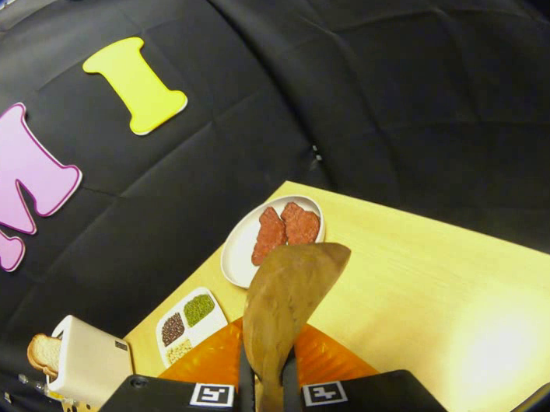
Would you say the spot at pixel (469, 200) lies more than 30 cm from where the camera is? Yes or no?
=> Yes.
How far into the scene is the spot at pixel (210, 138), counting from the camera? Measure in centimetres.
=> 61.6 cm.
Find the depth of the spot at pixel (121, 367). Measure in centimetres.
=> 31.4 cm.
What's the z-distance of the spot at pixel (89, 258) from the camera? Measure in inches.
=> 18.2 in.
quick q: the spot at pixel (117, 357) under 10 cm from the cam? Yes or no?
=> No.
